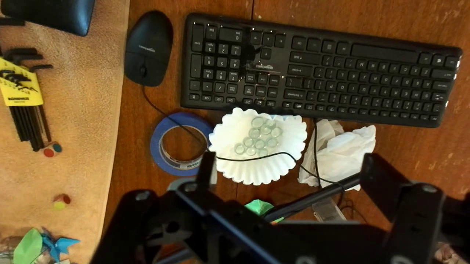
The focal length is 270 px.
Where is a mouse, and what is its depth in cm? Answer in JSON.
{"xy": [148, 48], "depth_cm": 37.1}
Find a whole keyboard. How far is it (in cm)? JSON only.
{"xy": [352, 74], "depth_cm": 42.8}
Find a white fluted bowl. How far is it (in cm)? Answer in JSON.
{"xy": [259, 170], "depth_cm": 47.3}
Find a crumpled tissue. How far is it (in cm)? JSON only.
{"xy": [339, 154], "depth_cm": 48.3}
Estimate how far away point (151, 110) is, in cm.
43.2
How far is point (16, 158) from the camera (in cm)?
44.0
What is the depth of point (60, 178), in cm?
46.0
